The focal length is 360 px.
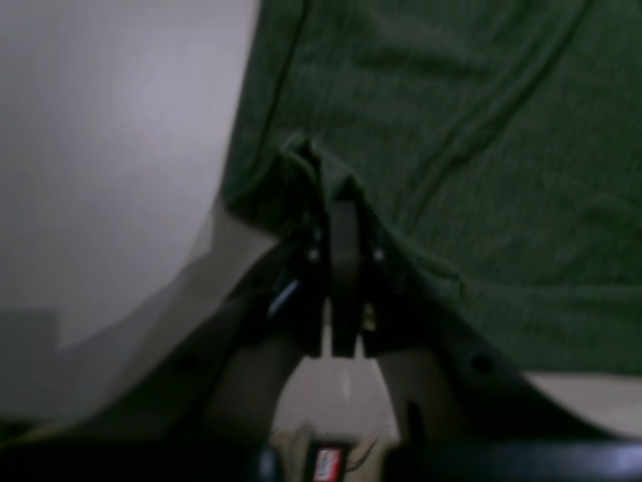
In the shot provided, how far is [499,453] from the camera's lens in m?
0.040

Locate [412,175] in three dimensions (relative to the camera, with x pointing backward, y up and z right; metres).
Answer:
(-0.174, 0.032, 0.044)

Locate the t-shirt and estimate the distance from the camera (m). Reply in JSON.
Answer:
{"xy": [504, 167], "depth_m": 0.191}

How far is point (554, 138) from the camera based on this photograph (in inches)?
7.91

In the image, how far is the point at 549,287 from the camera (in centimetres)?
19.9

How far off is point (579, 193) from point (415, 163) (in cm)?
11.0

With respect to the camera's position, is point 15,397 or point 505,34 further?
point 505,34

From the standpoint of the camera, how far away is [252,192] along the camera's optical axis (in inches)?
5.77

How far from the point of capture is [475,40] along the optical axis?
182 mm

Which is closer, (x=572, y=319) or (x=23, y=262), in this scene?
(x=23, y=262)

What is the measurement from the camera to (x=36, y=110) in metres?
0.134

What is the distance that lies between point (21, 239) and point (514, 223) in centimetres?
21.9

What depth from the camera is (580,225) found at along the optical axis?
20.3cm

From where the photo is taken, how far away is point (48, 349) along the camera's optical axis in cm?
13.2

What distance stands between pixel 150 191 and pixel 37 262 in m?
0.045

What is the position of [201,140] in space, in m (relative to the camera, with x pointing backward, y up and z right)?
(-0.143, 0.039, -0.046)

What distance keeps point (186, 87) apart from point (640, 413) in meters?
0.322
